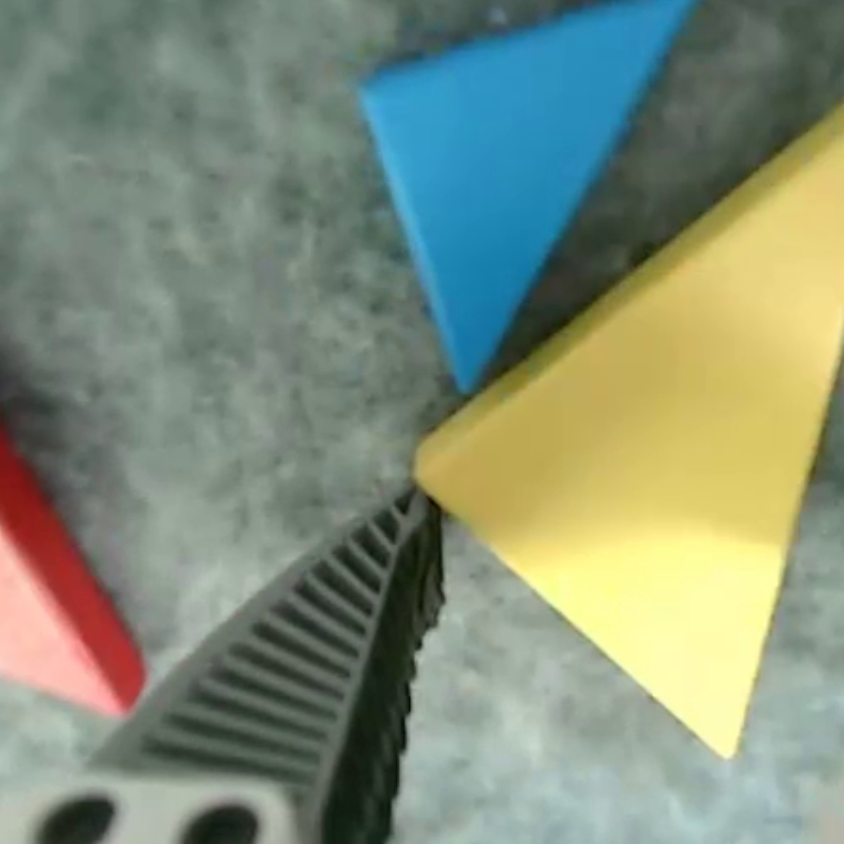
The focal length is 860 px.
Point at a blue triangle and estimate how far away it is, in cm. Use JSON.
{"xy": [496, 133], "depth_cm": 8.3}
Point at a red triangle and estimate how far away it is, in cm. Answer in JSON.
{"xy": [16, 606], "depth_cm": 10.2}
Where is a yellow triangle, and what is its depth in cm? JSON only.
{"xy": [631, 468], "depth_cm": 10.2}
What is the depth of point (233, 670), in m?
0.086
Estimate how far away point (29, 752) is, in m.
0.123
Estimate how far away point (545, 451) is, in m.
0.100
